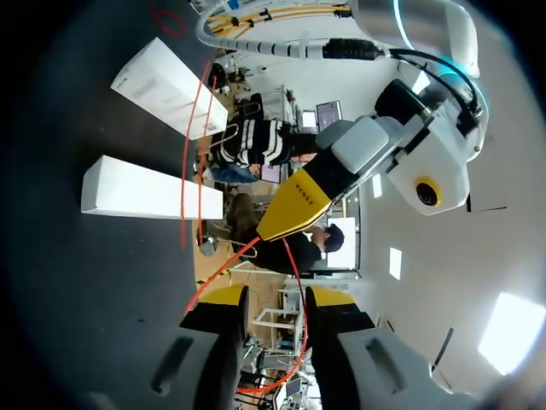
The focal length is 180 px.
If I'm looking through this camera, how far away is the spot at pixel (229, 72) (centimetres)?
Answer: 153.1 cm
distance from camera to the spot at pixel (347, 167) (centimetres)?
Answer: 9.0 cm
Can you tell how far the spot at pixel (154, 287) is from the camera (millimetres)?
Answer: 284 mm
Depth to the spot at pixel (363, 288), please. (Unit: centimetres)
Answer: 388.8 cm
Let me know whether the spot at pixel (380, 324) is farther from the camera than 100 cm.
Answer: yes
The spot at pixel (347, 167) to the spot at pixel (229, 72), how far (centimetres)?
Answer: 216.3 cm
